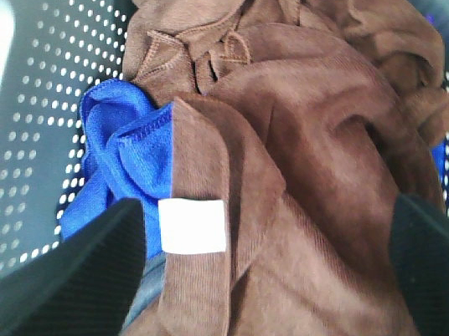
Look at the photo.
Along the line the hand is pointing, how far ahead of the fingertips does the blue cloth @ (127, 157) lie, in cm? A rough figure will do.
13
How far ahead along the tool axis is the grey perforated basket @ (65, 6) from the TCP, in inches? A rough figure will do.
6
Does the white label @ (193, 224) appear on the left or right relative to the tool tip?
left
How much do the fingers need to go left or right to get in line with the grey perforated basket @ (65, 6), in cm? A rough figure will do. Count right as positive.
-11
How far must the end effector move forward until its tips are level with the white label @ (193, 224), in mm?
74
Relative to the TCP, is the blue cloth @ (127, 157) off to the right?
Nope.
